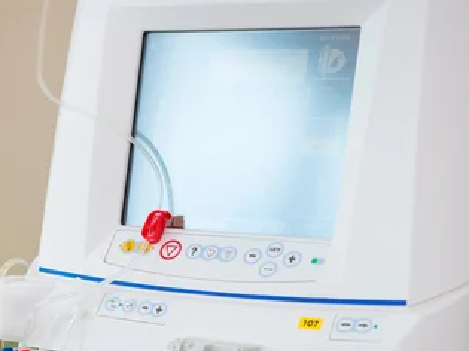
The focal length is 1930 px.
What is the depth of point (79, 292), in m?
1.684
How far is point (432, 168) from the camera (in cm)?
153.5
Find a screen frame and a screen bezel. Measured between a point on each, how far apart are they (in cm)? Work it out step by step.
Screen frame: pixel (252, 11), depth ≈ 161.7 cm
Screen bezel: pixel (235, 31), depth ≈ 164.4 cm
Gap across the image ≈ 1.8 cm
Depth gap = 164.4 − 161.7 = 2.7 cm
Straight-line distance = √(gap across the image² + depth gap²) = √(1.8² + 2.7²) = 3.2 cm
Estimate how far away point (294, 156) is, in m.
1.608
